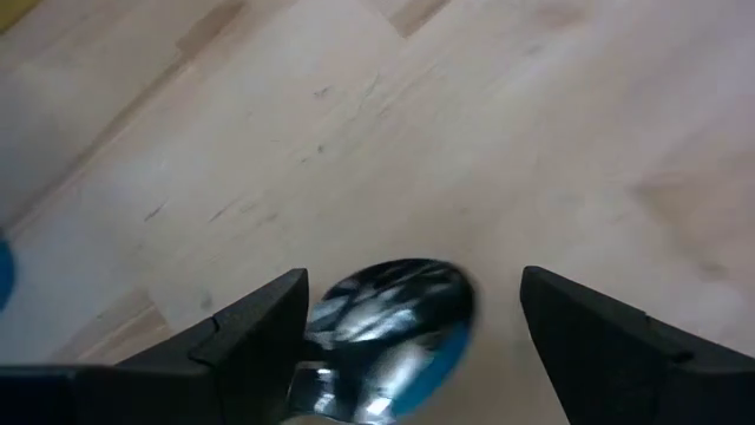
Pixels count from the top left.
the spoon offset from gripper (L/R): left by 8 mm
